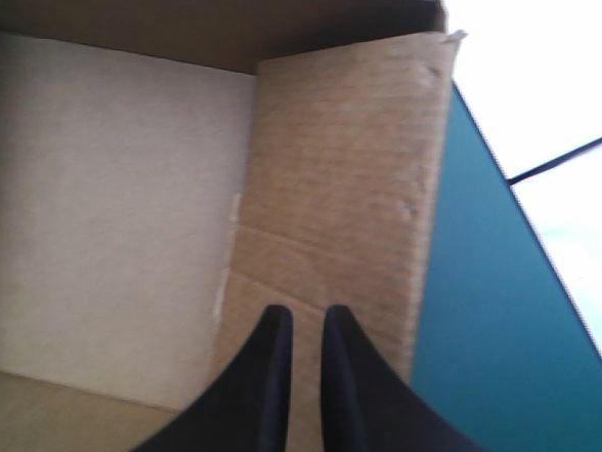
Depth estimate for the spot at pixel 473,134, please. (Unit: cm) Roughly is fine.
Roughly 26 centimetres.

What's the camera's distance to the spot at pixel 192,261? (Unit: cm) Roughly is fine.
Roughly 26 centimetres.

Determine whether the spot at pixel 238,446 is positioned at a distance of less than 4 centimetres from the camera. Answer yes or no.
No.

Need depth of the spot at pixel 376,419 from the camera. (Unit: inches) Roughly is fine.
Roughly 3 inches.

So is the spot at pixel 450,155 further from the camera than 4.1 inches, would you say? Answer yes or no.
Yes.

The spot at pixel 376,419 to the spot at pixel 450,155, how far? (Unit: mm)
Roughly 208 millimetres.

